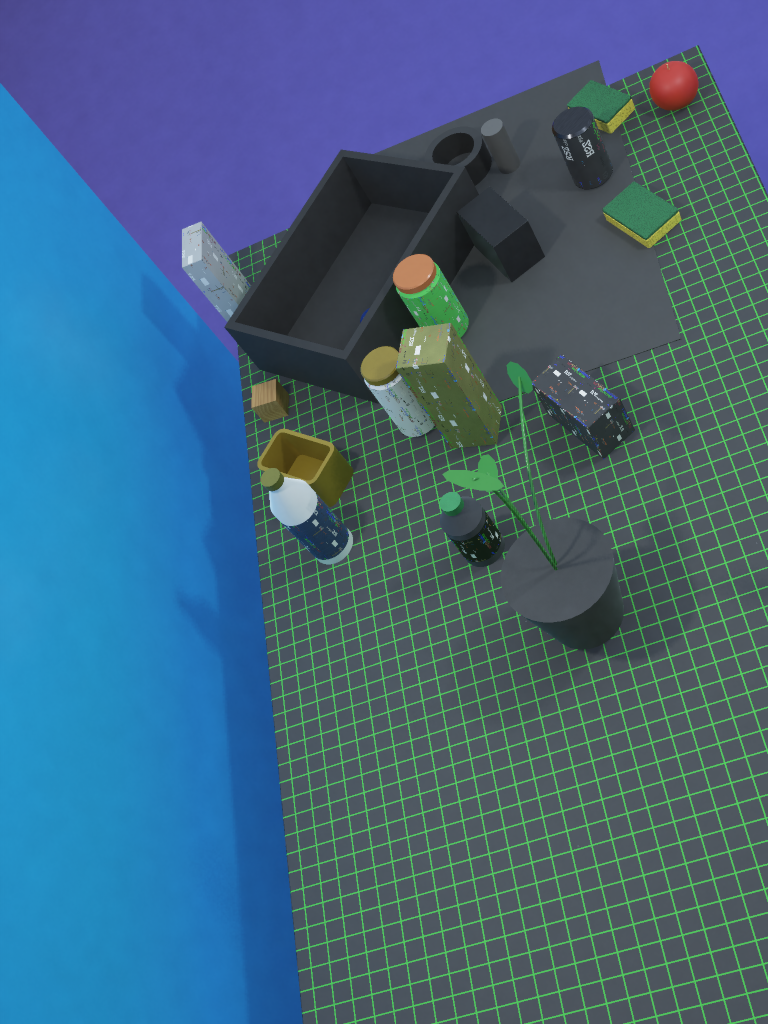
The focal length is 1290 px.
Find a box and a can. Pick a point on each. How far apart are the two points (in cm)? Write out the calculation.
Box: pixel (449, 385), depth ≈ 178.3 cm
Can: pixel (582, 147), depth ≈ 199.7 cm
Gap across the image ≈ 44.4 cm
Depth gap = 199.7 - 178.3 = 21.4 cm
Distance = sqrt(gap across the image^2 + depth gap^2) = sqrt(44.4^2 + 21.4^2) = 49.3 cm
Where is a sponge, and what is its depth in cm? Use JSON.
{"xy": [604, 105], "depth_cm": 211.4}
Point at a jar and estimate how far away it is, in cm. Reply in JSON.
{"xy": [394, 392], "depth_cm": 187.0}
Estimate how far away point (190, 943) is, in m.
1.662
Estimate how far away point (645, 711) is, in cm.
160.1
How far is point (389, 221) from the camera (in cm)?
222.9
